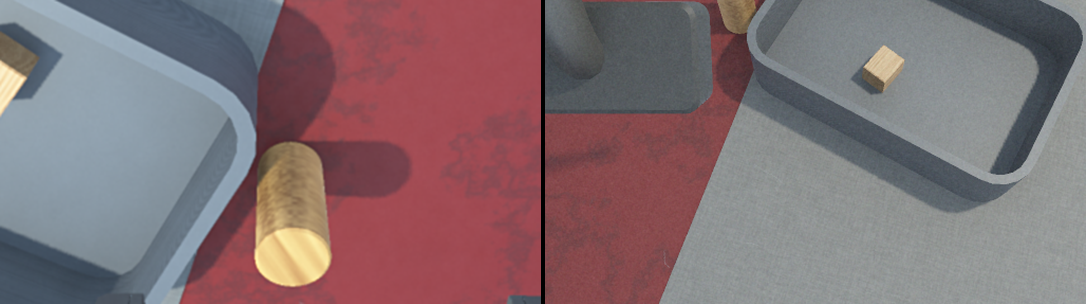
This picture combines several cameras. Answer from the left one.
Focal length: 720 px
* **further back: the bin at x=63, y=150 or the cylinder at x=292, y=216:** bin
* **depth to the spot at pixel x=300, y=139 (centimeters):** 35.5
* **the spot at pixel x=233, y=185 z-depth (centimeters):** 29.9
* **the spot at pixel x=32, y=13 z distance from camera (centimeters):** 31.6
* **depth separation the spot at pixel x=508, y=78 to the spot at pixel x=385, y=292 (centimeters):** 7.1
